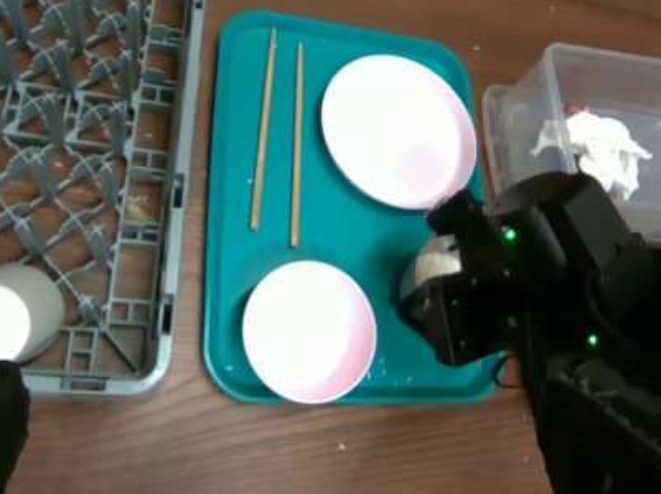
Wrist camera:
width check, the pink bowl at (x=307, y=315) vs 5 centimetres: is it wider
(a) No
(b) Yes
b
